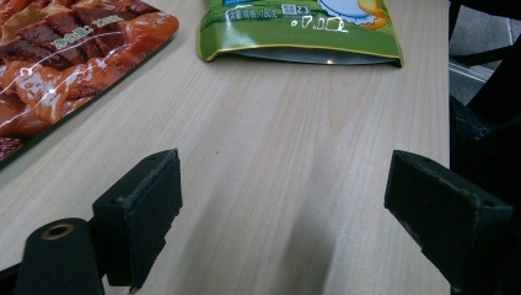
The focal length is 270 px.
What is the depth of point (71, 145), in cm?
12.8
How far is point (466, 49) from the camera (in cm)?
121.6
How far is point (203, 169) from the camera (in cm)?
13.1
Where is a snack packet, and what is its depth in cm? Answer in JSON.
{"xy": [301, 31], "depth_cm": 16.5}
